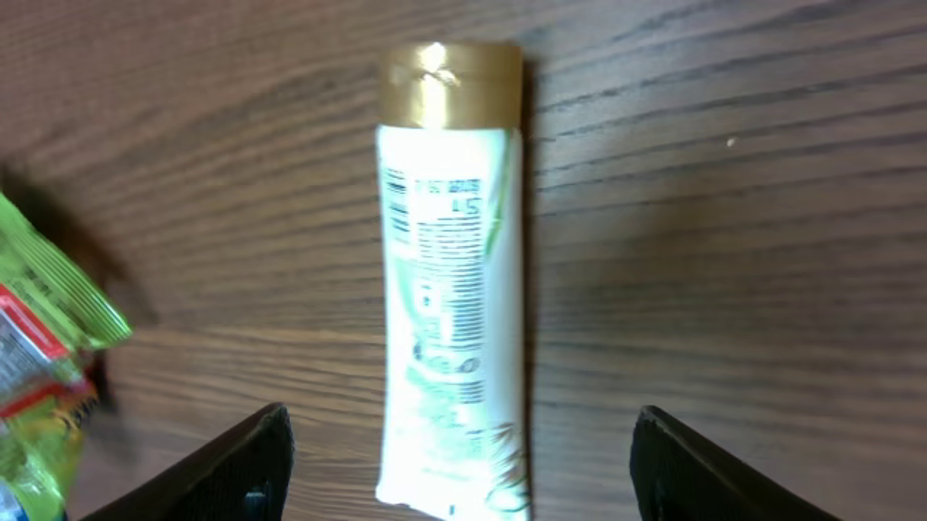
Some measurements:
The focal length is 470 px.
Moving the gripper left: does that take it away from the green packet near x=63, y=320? Nope.
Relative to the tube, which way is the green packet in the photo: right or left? Left.
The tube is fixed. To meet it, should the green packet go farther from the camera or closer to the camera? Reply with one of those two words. Closer.
